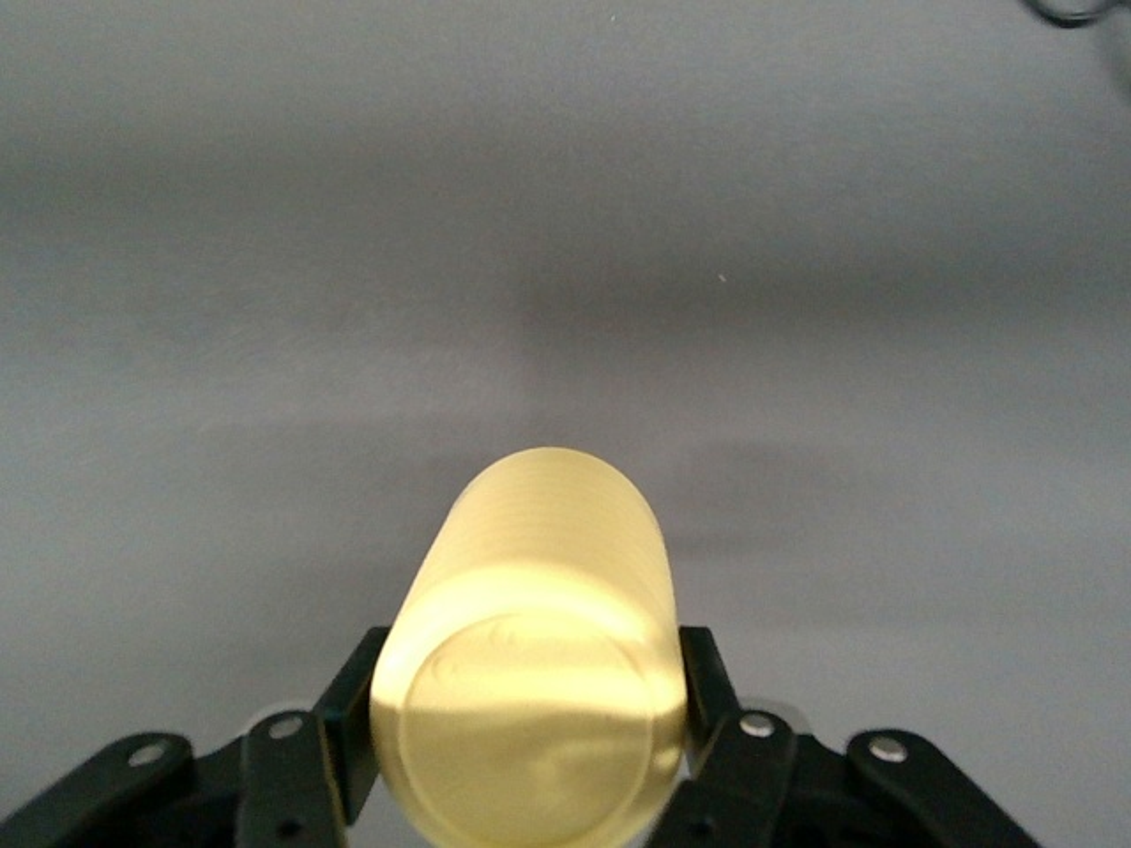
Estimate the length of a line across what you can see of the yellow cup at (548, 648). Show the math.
True size ≈ 5.6 cm
Edge pixels: (384, 648), (679, 648)
Size in pixels = 679 - 384 = 295 px
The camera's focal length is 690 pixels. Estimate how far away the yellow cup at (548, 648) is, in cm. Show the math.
Distance = focal length * true size / size in pixels = 690 * 5.6 / 295 = 13.1 cm
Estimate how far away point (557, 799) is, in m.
0.129
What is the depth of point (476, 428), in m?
0.306
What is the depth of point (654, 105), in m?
0.283
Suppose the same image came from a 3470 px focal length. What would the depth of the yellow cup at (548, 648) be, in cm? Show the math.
Distance = focal length * true size / size in pixels = 3470 * 5.6 / 295 = 65.9 cm
